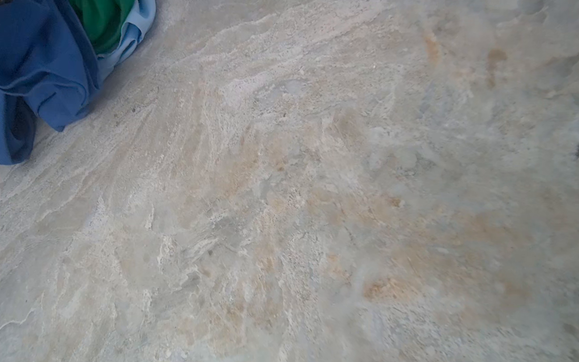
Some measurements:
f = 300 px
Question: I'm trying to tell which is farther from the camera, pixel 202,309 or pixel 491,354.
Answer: Pixel 202,309

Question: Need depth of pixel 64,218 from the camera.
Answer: 0.314m

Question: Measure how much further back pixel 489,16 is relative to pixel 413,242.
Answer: 0.048m

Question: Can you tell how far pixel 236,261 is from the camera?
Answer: 0.249m

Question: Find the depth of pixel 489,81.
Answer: 0.256m

